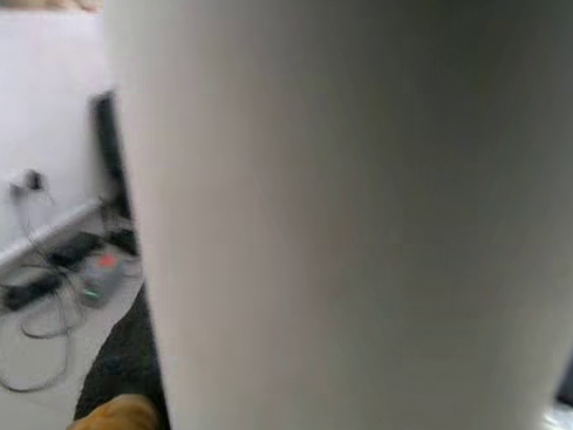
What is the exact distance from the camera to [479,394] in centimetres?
6.0

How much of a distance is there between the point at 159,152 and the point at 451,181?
0.03 m

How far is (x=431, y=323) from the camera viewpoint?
0.06 m

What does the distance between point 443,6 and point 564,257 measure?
3.1 cm

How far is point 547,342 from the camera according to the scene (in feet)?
0.20

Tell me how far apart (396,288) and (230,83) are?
0.098ft

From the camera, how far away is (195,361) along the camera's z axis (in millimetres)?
63

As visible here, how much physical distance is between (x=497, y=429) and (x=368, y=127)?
0.04 metres

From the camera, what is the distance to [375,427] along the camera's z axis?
2.43 inches

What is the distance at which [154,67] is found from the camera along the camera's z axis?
54 mm

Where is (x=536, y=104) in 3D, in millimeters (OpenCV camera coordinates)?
(26, -11, 51)

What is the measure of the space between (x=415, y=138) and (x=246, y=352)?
0.03 meters

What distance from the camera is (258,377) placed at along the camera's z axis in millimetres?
60

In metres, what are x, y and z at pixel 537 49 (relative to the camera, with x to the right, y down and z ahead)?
(0.025, -0.017, 0.050)

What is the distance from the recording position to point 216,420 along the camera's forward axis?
6.5cm

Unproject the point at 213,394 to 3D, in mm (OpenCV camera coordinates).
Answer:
(-10, 24, 63)

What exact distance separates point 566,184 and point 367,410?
3.5 cm

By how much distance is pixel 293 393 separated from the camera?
6.1 cm
